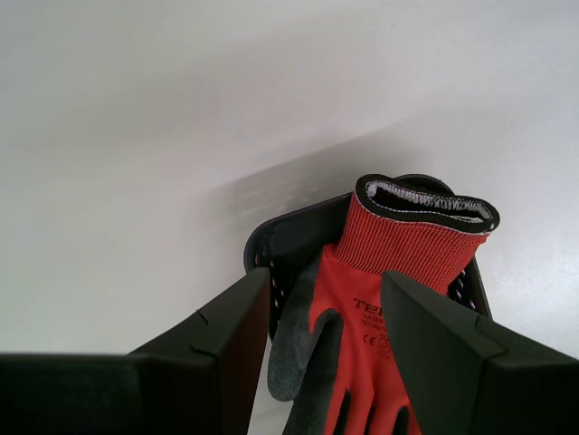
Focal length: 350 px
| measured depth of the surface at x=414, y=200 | 7.8 in |
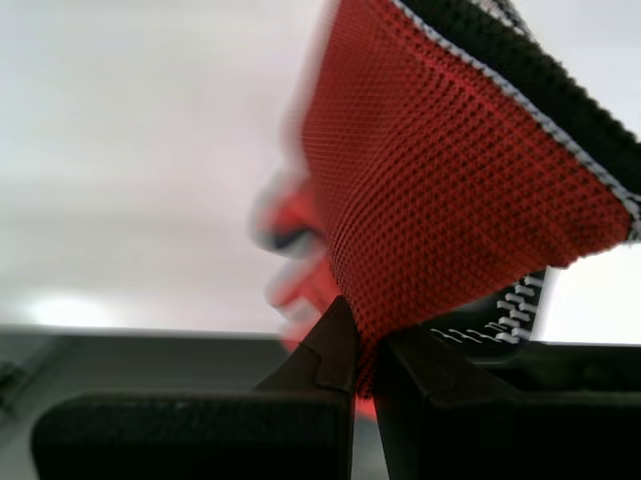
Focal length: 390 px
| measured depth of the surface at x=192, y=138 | 12.2 in |
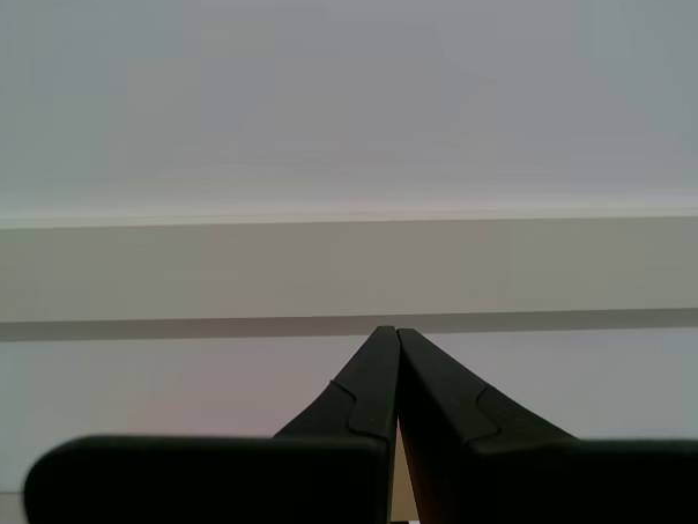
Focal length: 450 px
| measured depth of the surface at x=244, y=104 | 13.7 in |
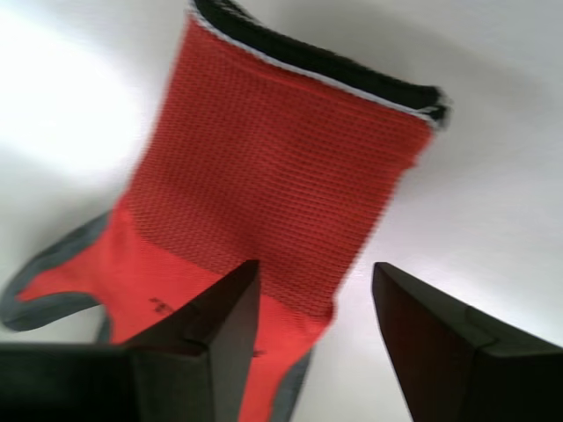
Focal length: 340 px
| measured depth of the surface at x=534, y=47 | 3.7 in |
